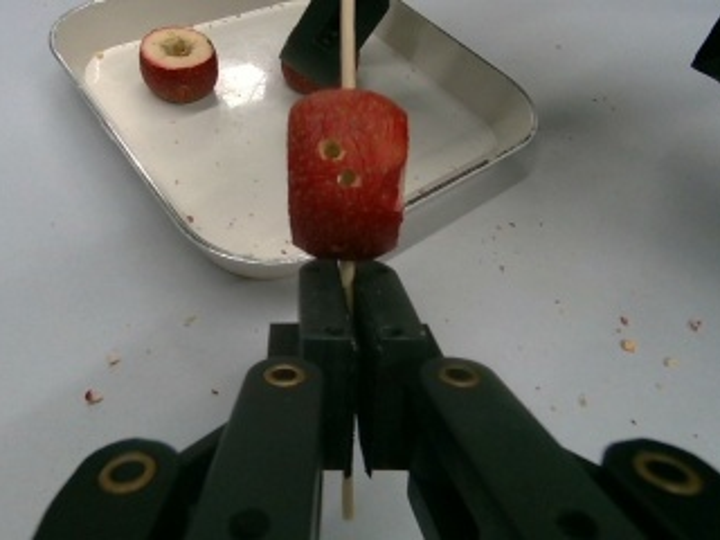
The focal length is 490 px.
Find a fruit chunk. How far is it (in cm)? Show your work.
Location: (347, 136)
Opposite edges: (348, 91), (348, 259)
Size in pixels = 259 − 91 = 168 px
Actual size ≈ 2.8 cm
Depth = focal length × actual size ÷ size in pixels = 490 × 2.8 ÷ 168 = 8.2 cm
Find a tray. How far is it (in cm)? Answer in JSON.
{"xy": [203, 147], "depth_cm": 17.8}
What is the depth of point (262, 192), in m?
0.17
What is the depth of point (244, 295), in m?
0.15
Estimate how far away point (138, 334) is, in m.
0.14
